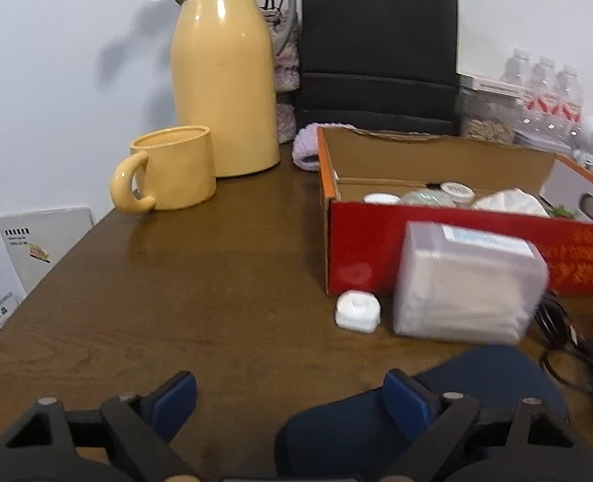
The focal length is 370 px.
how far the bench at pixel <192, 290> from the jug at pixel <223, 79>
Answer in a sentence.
A straight line from the bench at pixel <192, 290> to the jug at pixel <223, 79> would be 27.7 cm long.
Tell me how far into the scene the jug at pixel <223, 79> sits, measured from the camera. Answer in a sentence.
Relative to the camera, the jug at pixel <223, 79> sits at a depth of 40.7 cm.
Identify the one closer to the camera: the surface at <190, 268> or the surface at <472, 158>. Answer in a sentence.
Between the surface at <472, 158> and the surface at <190, 268>, the nearer to the camera turns out to be the surface at <190, 268>.
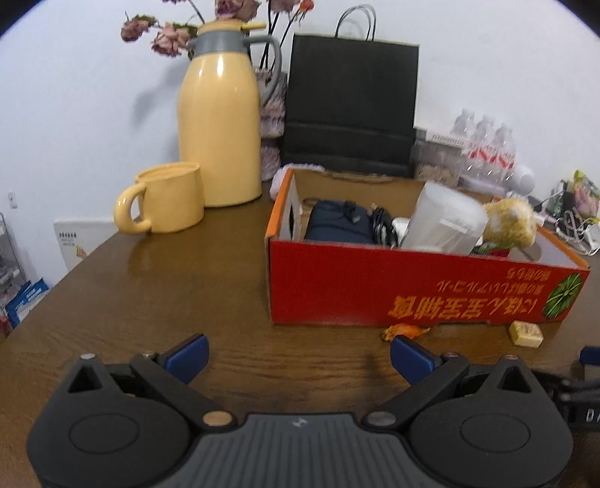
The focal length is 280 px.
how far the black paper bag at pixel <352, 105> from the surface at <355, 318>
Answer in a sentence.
A straight line from the black paper bag at pixel <352, 105> to the surface at <355, 318> would be 44.1 cm long.
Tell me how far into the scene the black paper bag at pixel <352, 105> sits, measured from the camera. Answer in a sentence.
Relative to the camera, the black paper bag at pixel <352, 105> sits at a depth of 45.9 cm.
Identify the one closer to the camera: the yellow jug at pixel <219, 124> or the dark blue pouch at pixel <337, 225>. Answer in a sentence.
Between the dark blue pouch at pixel <337, 225> and the yellow jug at pixel <219, 124>, the nearer to the camera turns out to be the dark blue pouch.
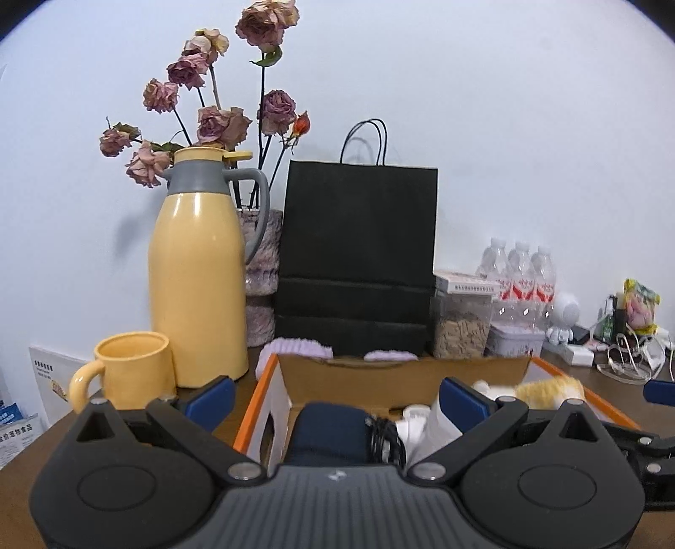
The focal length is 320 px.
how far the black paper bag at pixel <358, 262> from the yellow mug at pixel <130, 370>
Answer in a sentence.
A straight line from the black paper bag at pixel <358, 262> to the yellow mug at pixel <130, 370> would be 36.5 cm long.
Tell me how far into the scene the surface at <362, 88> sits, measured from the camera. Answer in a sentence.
Relative to the camera, the surface at <362, 88> sits at a depth of 53.1 cm.
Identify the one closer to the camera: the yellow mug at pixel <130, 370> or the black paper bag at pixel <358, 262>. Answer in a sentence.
Between the black paper bag at pixel <358, 262> and the yellow mug at pixel <130, 370>, the nearer to the camera turns out to be the yellow mug.
